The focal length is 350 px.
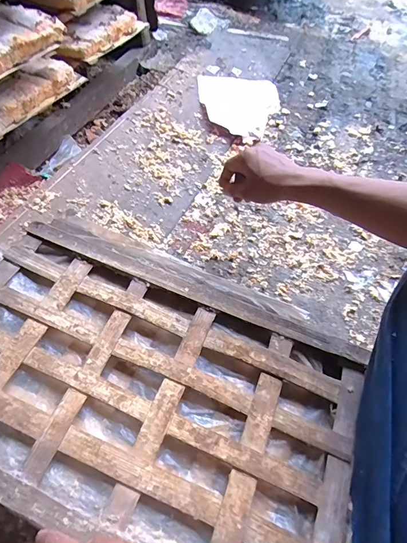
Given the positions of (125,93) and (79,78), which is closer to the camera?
(79,78)

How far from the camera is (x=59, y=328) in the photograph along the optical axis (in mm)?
465

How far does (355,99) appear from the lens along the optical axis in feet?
3.064

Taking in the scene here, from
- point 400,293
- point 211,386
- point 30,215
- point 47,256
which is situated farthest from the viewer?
point 30,215

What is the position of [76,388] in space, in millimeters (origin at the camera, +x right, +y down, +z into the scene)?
(-155, 143, 424)

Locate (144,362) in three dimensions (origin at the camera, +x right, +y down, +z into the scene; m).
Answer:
(-0.077, 0.117, 0.448)

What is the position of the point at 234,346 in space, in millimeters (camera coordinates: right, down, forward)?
(42, 100, 459)

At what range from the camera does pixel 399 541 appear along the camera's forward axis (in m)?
0.320

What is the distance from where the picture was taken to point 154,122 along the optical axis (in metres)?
0.786

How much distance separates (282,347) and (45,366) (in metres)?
0.306

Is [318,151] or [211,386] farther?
[318,151]

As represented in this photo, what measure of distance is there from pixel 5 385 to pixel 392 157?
0.866 meters

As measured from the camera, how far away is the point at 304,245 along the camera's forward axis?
0.618m

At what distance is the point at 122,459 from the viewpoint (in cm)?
38.8

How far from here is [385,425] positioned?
1.154 ft

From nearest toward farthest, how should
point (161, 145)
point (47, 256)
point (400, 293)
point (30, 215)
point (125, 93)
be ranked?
point (400, 293) → point (47, 256) → point (30, 215) → point (161, 145) → point (125, 93)

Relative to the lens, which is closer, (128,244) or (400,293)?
(400,293)

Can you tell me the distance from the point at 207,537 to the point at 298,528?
3.87 inches

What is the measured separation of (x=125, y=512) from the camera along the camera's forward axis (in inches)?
14.25

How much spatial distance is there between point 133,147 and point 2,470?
602 mm

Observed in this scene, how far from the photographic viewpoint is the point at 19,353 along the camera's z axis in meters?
0.442

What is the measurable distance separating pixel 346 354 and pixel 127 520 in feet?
1.050

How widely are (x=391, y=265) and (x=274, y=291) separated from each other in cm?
22.2
